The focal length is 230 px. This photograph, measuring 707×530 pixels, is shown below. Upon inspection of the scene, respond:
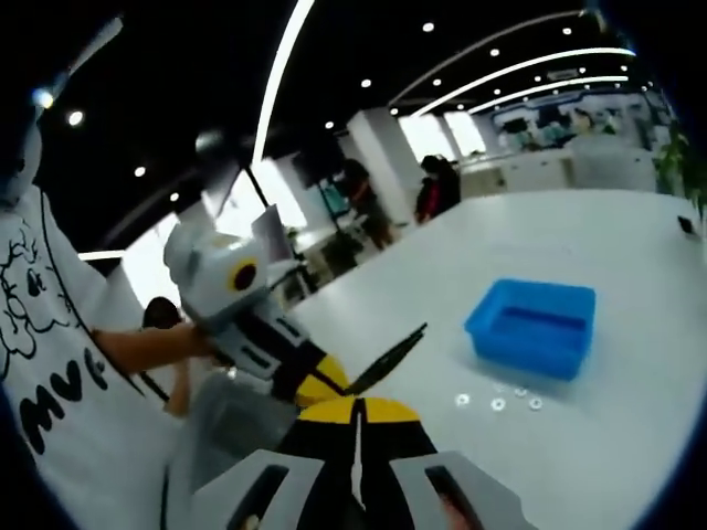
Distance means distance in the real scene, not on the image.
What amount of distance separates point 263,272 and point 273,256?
783 mm

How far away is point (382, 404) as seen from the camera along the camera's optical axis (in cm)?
9.5

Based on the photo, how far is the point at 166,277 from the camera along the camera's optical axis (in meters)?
3.234

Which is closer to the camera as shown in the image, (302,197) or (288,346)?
(288,346)

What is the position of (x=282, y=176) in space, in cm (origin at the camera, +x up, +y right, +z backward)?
(207.0, -146.9, -410.7)

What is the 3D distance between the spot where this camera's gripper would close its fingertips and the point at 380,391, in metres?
0.214

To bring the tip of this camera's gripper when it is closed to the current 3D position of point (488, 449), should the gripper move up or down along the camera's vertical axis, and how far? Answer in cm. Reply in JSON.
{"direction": "down", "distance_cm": 11.0}

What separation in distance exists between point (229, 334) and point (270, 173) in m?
4.660

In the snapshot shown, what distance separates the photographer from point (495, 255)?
0.494m

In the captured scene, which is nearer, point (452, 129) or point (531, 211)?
point (531, 211)

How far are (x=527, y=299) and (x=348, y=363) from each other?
1.055 ft

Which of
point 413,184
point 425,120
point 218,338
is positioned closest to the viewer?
point 218,338

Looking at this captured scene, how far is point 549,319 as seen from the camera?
0.256 metres

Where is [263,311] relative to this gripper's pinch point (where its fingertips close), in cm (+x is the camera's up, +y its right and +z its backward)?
(3.4, -8.8, -7.3)

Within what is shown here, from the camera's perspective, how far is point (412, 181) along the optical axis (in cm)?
382.6

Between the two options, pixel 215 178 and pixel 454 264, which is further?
pixel 215 178

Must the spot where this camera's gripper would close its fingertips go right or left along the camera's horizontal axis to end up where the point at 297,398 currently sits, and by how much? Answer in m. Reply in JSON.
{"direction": "left", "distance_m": 0.049}

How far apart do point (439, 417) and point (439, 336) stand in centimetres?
15.4

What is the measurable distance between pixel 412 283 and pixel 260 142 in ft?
12.203

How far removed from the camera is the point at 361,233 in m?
2.617

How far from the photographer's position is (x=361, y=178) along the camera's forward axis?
2.431m

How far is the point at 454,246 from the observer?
25.74 inches

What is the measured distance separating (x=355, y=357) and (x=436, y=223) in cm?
73.9

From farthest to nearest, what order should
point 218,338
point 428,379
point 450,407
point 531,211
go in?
1. point 531,211
2. point 428,379
3. point 450,407
4. point 218,338

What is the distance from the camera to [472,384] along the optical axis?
25.0 cm

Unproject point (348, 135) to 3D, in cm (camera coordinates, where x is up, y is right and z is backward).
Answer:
(303.9, -17.7, -418.5)

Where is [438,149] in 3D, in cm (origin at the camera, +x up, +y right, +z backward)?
(301.8, 185.2, -451.8)
